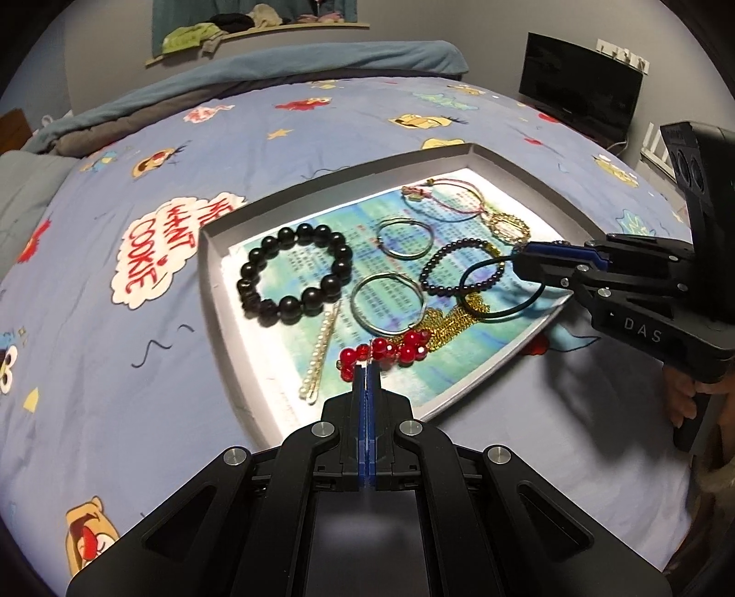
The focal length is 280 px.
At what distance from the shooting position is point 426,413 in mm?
107

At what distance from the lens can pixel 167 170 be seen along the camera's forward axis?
0.323 m

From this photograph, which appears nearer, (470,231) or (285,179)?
(470,231)

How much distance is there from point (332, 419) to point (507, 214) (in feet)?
0.802

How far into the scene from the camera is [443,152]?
26.0 cm

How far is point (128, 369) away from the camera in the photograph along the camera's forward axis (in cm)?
13.9

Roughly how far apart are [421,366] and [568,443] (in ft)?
0.335

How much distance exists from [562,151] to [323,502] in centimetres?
63.5

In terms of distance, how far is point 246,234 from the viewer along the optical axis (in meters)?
0.207

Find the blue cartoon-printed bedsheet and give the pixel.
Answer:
[115, 368]

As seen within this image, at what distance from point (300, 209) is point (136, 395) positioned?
189 millimetres

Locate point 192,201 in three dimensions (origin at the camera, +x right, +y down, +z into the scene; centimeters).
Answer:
(-19.4, -11.3, 25.6)

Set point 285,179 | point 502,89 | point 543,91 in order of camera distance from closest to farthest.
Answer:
1. point 285,179
2. point 543,91
3. point 502,89

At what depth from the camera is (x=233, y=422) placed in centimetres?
13.0

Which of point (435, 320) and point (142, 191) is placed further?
point (142, 191)

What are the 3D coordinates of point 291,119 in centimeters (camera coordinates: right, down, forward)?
(-14.1, -34.4, 43.4)

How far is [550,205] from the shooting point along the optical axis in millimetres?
223

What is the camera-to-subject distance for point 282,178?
0.911ft
